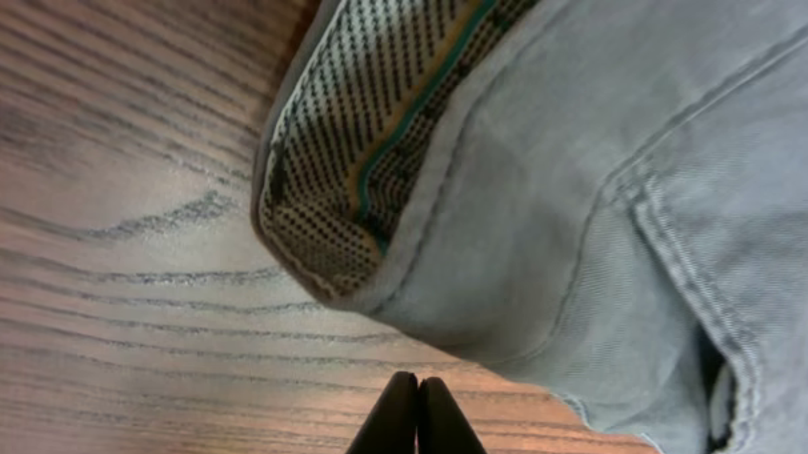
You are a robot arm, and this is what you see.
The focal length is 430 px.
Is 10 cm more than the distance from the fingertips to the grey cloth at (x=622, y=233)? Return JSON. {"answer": true}
